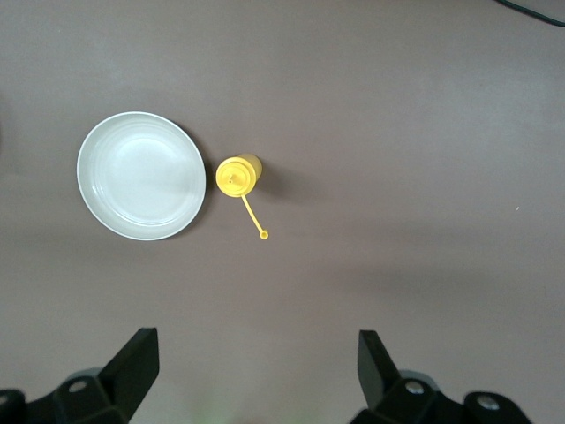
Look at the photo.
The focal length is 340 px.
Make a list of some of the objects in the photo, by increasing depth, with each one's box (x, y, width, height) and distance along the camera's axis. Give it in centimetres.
1. yellow squeeze bottle: [216, 154, 52, 85], 39.8 cm
2. white plate: [77, 112, 129, 128], 54.4 cm

